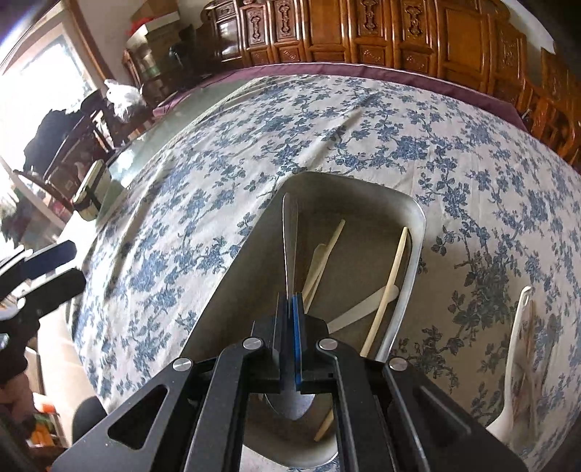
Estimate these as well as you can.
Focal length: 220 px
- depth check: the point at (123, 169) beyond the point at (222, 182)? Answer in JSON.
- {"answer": true}
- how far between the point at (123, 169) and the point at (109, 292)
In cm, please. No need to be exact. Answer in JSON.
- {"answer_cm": 39}
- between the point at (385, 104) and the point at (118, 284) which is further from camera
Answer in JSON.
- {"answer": "point at (385, 104)"}
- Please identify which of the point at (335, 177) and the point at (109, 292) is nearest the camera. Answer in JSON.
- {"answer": "point at (335, 177)"}
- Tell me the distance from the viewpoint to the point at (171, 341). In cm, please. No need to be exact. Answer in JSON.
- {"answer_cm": 19}
